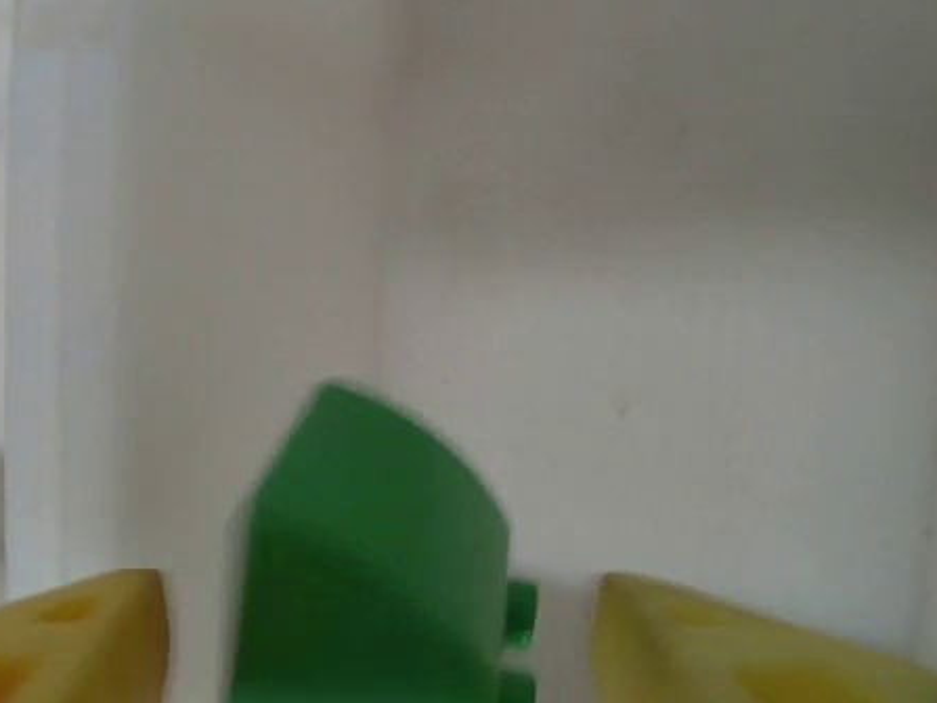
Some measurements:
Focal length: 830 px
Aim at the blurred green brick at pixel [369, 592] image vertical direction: Up
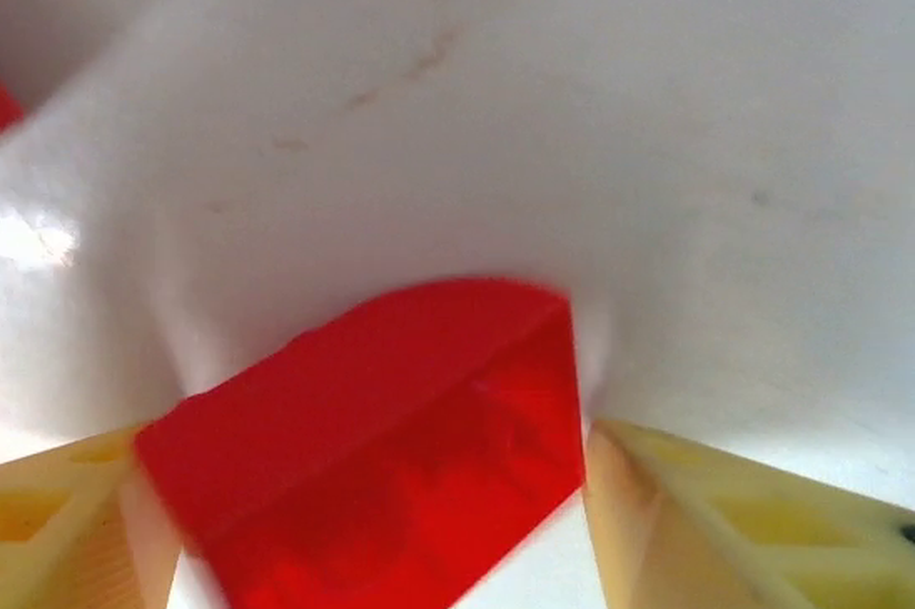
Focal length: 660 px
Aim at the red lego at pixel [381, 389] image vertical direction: Up
